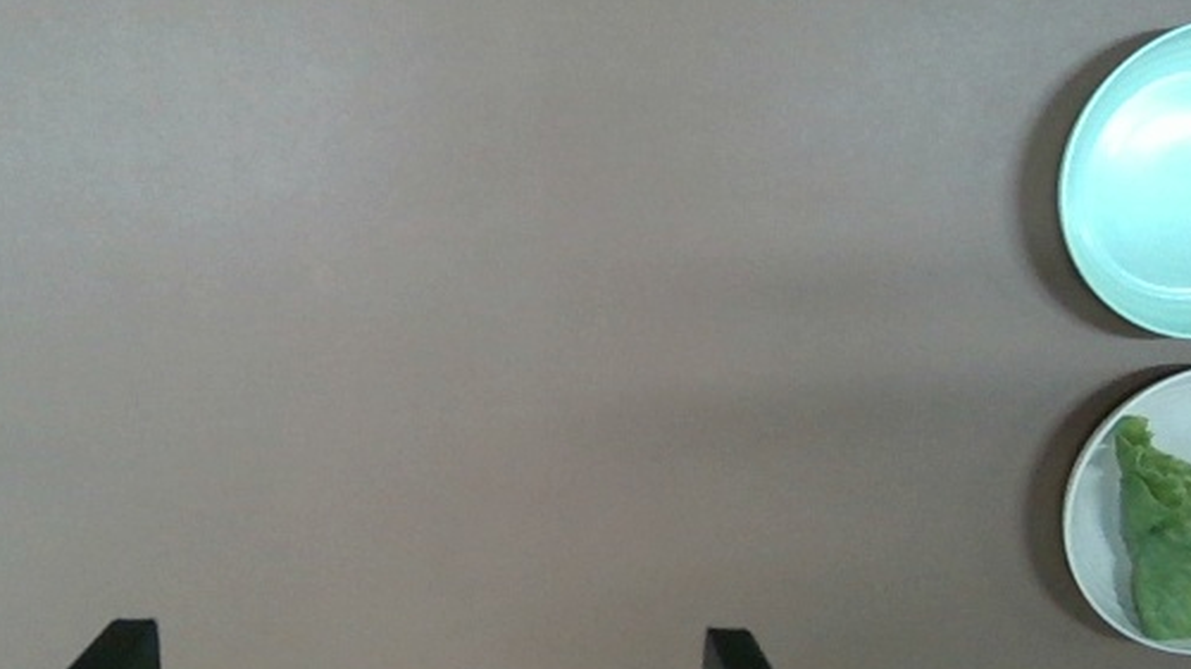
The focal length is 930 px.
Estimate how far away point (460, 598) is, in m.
0.64
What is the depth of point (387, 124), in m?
0.59
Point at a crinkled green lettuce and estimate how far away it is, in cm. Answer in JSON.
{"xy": [1185, 553], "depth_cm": 59.5}
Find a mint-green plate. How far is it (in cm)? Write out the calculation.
Position in the image: (1154, 172)
Opposite edges: (1151, 44), (1151, 329)
Apparent size = 329 - 44 = 285 px
Real size: about 17.7 cm
Depth = focal length * real size / apparent size = 930 * 17.7 / 285 = 57.8 cm
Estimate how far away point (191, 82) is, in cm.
58.7
